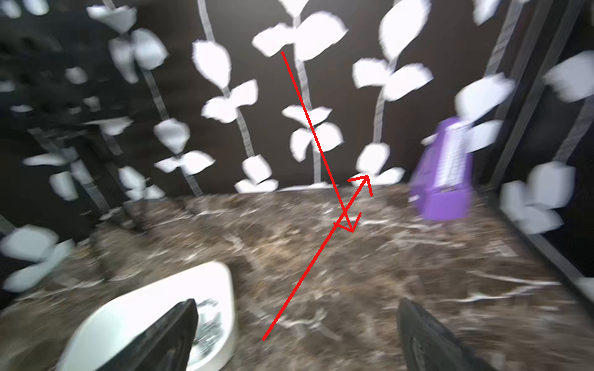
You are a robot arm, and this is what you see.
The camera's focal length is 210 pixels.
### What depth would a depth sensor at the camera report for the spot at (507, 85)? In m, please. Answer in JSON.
{"value_m": 0.445}

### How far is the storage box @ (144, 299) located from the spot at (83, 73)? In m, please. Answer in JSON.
{"value_m": 0.401}

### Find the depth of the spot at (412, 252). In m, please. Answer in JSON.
{"value_m": 0.436}

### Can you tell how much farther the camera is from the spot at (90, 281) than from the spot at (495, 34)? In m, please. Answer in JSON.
{"value_m": 0.097}

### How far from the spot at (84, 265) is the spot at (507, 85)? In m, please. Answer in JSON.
{"value_m": 1.079}

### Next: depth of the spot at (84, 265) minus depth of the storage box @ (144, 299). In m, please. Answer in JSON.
{"value_m": 0.172}

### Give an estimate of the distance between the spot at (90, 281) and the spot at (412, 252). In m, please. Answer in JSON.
{"value_m": 0.741}

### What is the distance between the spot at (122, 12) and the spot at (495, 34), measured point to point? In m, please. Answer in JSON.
{"value_m": 0.748}

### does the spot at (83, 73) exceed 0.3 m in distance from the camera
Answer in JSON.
{"value": true}

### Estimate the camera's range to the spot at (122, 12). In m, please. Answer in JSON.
{"value_m": 0.434}

